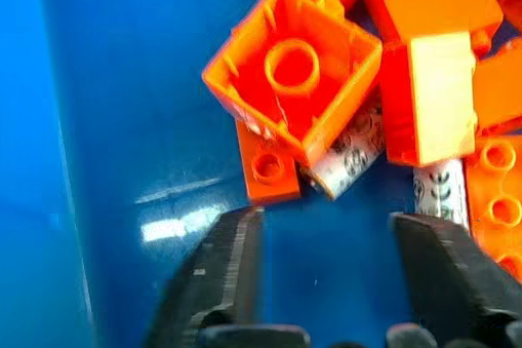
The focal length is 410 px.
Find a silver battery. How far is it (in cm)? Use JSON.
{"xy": [440, 187], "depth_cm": 10.7}
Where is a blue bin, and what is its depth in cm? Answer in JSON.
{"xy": [110, 162], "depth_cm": 12.5}
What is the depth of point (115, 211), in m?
0.121
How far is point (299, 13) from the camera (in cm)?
9.8
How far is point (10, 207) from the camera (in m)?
0.097
